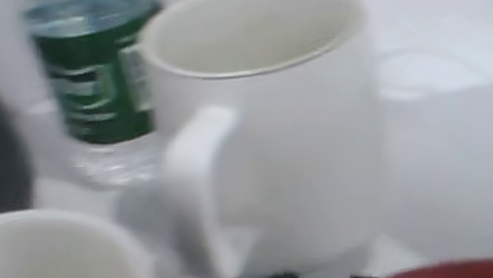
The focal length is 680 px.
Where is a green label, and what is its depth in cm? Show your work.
Location: (93, 68)
Endpoints: (95, 34), (117, 141)
Size in the image = √((117 - 95)² + (141 - 34)²) = 109 px
True size ≈ 4.5 cm
Distance from the camera = focal length × true size / size in the image = 680 × 4.5 / 109 = 28.1 cm
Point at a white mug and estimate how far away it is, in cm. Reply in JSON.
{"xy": [239, 110], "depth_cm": 20.9}
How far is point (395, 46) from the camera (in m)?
0.393
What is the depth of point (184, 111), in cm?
21.4
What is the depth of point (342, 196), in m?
0.237
